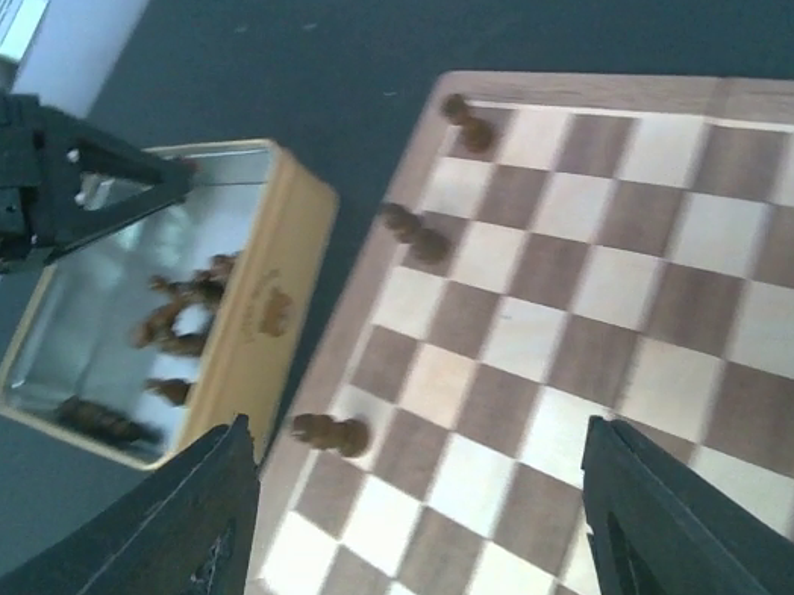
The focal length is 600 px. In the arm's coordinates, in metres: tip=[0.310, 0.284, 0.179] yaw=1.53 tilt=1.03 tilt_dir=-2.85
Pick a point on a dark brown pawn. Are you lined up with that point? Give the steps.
Dark brown pawn: pixel (315, 430)
Where the gripper would land if lowered straight down: (614, 510)
Gap right in the image ≈ -0.104 m
Gap up in the image ≈ 0.031 m
Image right, in the arm's axes = (cos(yaw), sin(yaw)) = (cos(1.53), sin(1.53)) = (0.041, 0.999)
Image up, in the arm's axes = (-sin(yaw), cos(yaw)) = (-0.999, 0.041)
Move = gap right × image right + gap up × image up = -0.104 × (0.041, 0.999) + 0.031 × (-0.999, 0.041) = (-0.035, -0.103) m
Goal = tip + move = (0.310, 0.284) + (-0.035, -0.103) = (0.275, 0.181) m
Length of the move = √((-0.035)² + (-0.103)²) = 0.109 m
Lined up (within 0.02 m)? 0.109 ≥ 0.02, so no
